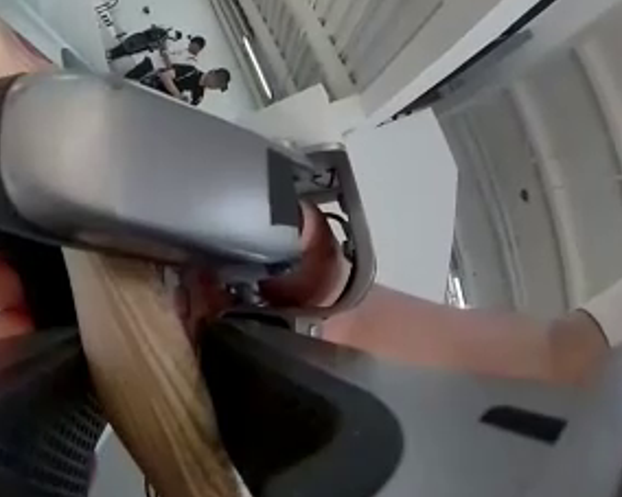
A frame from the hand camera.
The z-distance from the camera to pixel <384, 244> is four hundred seventeen centimetres.
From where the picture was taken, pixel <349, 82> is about three hundred forty-five centimetres away.
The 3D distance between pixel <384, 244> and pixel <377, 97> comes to one hundred ninety centimetres.
